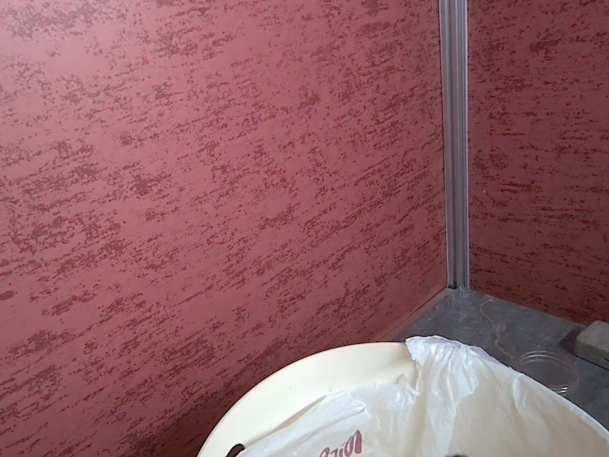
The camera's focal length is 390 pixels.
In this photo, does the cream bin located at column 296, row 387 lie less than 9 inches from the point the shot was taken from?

no

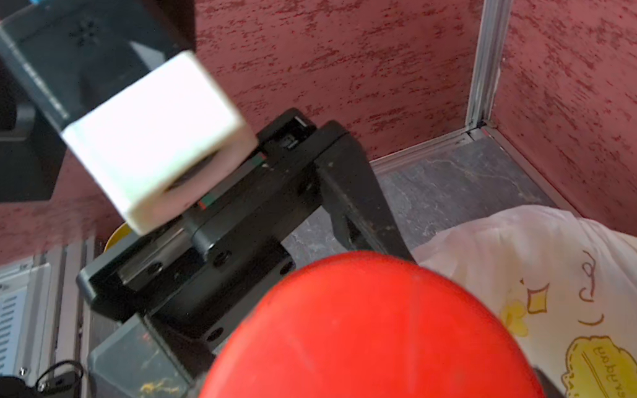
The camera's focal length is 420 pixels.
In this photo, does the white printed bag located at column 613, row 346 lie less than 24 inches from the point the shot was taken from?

yes

